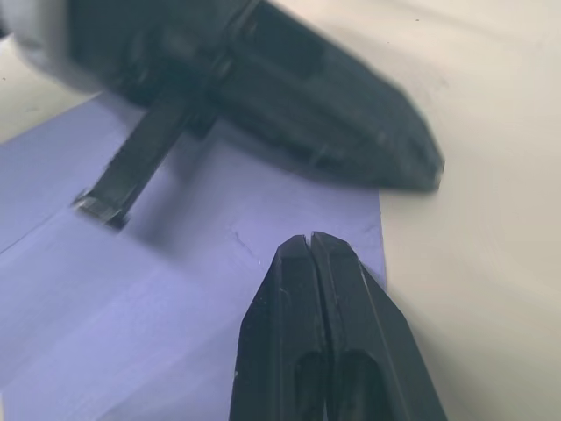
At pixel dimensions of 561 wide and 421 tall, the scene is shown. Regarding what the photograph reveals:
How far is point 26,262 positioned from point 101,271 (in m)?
0.025

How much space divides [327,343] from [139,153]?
72 mm

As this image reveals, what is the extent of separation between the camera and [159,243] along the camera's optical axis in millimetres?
104

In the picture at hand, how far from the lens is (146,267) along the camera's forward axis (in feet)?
0.331

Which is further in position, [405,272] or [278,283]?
[405,272]

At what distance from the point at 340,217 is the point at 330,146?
25 millimetres

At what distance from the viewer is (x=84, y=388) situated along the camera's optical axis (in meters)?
0.086

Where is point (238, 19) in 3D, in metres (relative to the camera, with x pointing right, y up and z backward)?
(-0.010, 0.045, -0.081)

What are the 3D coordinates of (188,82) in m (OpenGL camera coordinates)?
(-0.023, 0.032, -0.086)

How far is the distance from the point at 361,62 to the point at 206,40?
43 mm

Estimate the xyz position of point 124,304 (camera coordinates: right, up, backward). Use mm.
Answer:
(-44, -27, -96)

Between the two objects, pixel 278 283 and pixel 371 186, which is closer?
pixel 278 283

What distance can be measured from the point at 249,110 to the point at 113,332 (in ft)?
0.230

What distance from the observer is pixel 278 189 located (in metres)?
0.110

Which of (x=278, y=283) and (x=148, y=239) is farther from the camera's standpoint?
(x=148, y=239)

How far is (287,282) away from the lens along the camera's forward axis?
68 millimetres

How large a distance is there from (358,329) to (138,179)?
0.230 ft

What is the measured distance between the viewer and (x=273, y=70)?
0.275 ft

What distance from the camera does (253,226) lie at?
0.346 feet

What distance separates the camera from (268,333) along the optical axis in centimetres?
6.1

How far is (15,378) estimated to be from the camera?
88 millimetres
